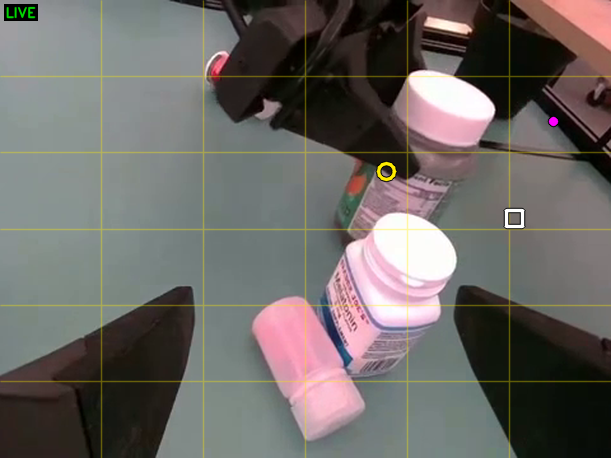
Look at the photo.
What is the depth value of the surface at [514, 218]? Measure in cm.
Somewhere near 36.2 cm.
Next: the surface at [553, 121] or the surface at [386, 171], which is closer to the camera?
The surface at [386, 171] is closest.
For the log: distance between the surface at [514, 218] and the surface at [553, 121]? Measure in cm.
23.0 cm or so.
